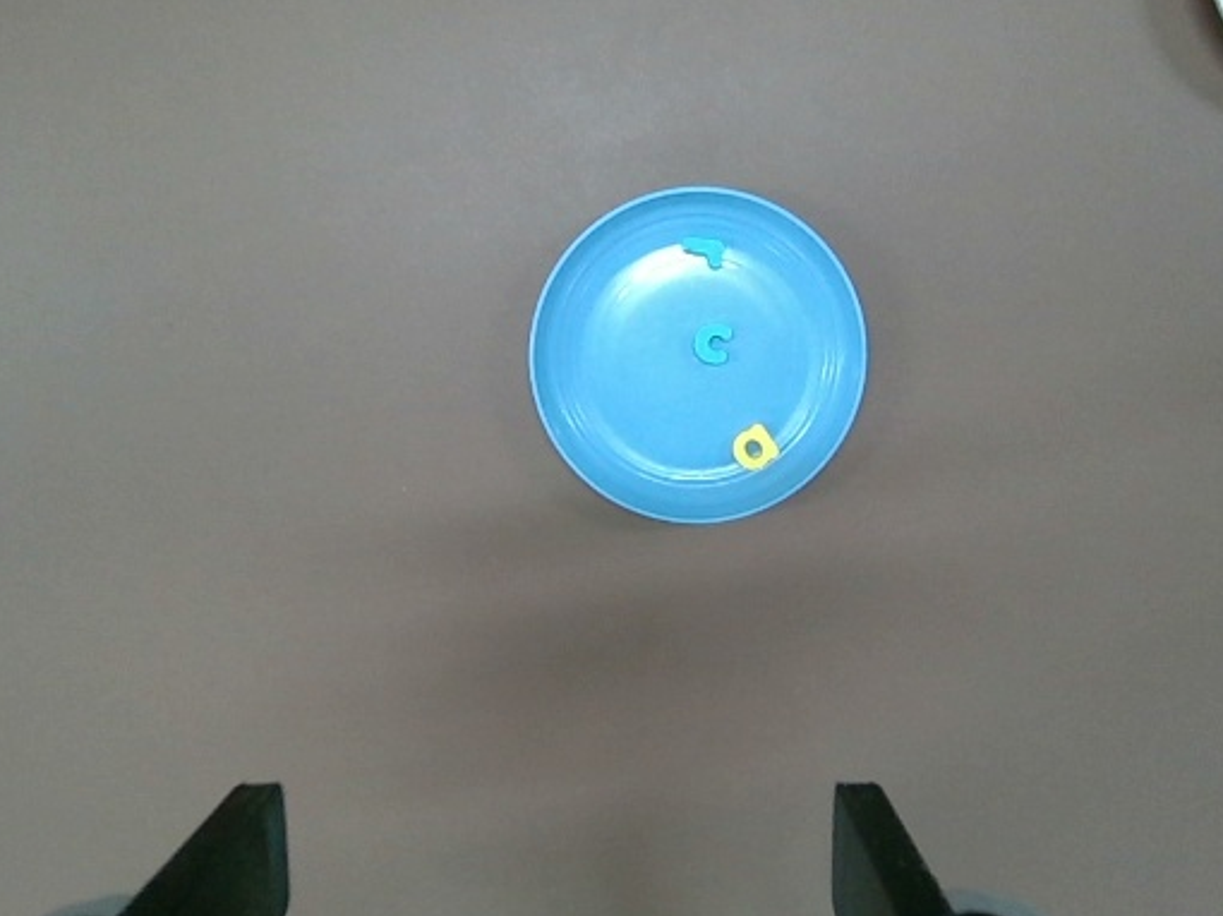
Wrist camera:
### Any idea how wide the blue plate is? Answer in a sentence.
I'd put it at 19.9 centimeters.

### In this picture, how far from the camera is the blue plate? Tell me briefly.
About 56.5 centimeters from the camera.

